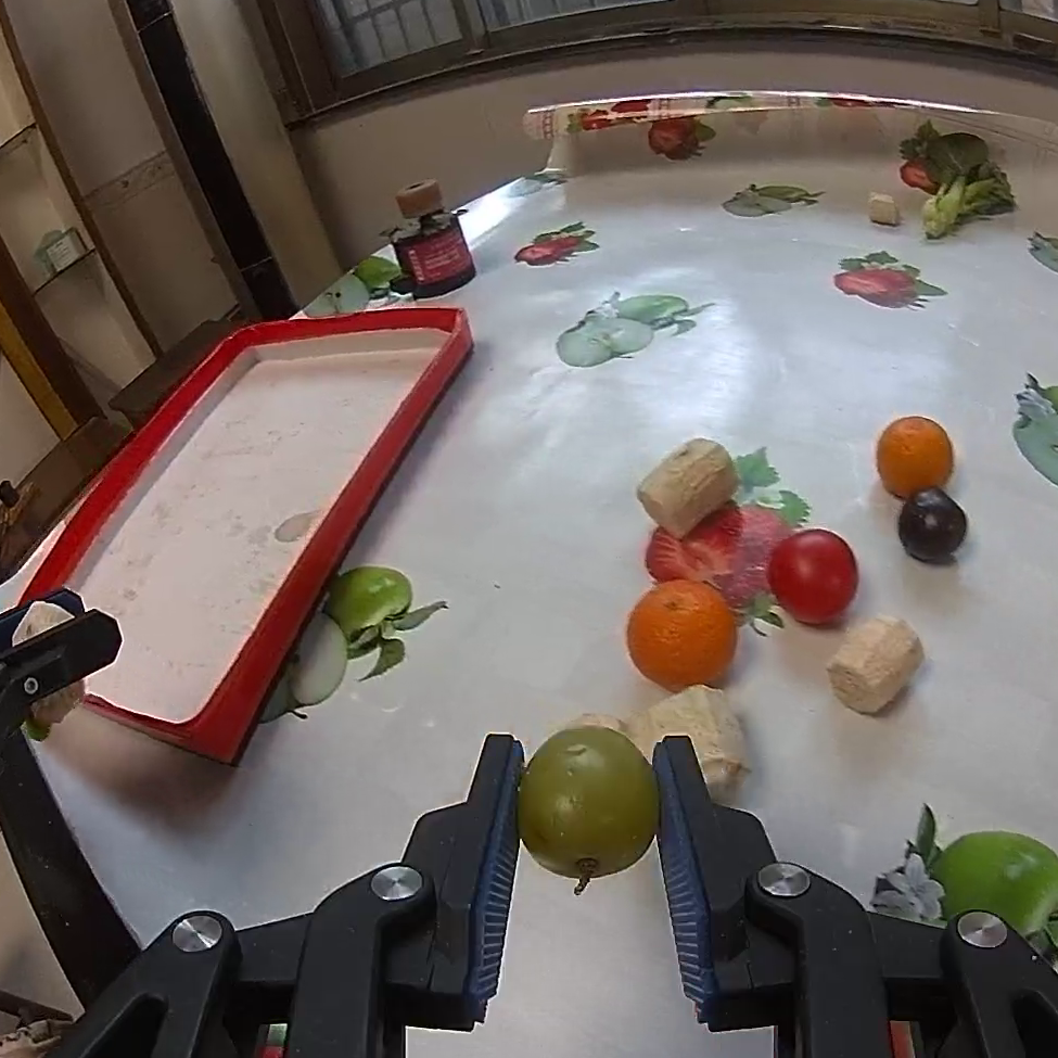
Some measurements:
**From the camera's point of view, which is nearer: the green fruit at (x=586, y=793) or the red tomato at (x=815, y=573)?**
Pretty sure it's the green fruit.

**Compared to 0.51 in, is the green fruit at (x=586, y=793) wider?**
Yes

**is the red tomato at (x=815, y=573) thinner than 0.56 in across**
No

